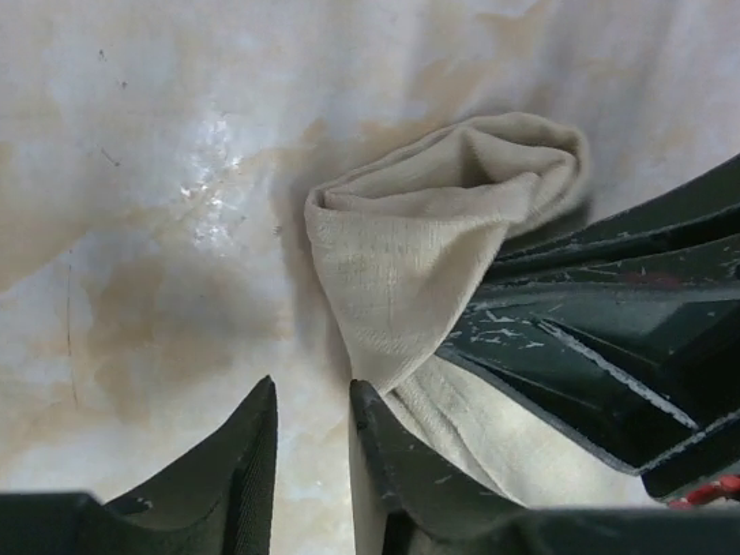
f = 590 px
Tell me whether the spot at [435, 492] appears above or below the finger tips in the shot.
below

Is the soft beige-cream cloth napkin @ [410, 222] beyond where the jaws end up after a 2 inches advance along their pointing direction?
nope

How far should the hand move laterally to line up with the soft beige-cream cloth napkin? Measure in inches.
0.9 inches to the right

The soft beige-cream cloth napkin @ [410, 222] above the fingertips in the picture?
yep

